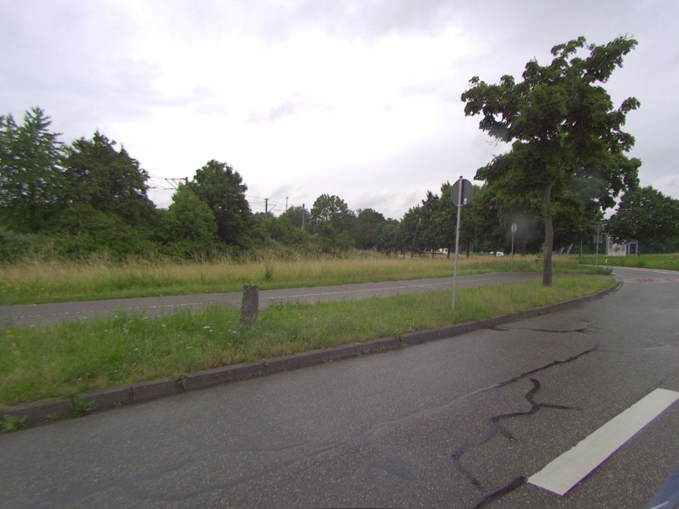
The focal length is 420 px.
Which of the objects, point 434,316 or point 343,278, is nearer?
point 434,316

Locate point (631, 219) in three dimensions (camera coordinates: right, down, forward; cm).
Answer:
(5505, -644, 7684)

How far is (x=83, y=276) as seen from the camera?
11.6 m

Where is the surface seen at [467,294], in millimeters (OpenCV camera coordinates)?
(3336, 1011, 10865)

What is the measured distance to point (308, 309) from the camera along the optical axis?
840cm

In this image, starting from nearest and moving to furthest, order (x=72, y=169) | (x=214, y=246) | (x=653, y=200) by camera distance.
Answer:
(x=72, y=169) < (x=214, y=246) < (x=653, y=200)

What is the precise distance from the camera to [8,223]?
31.3 meters

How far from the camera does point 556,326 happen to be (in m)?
8.51

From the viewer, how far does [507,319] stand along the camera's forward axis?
932cm

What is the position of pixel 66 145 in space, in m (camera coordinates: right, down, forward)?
(-21.66, -8.32, 34.53)

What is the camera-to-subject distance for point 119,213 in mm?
36227

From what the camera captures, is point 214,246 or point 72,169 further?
point 214,246

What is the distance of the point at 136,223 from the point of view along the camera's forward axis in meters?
37.0

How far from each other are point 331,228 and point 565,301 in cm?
6890

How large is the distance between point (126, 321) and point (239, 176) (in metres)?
42.3

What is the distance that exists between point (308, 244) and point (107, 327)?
6300 cm

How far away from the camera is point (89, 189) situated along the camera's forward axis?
1294 inches

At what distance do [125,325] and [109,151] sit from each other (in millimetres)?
37481

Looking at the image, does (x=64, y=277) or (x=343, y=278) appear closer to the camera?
(x=64, y=277)

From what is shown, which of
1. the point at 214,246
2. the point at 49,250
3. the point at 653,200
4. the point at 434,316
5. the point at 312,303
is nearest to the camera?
the point at 434,316

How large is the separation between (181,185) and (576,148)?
40263mm

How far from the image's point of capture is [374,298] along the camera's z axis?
32.8ft

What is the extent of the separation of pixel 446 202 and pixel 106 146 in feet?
160
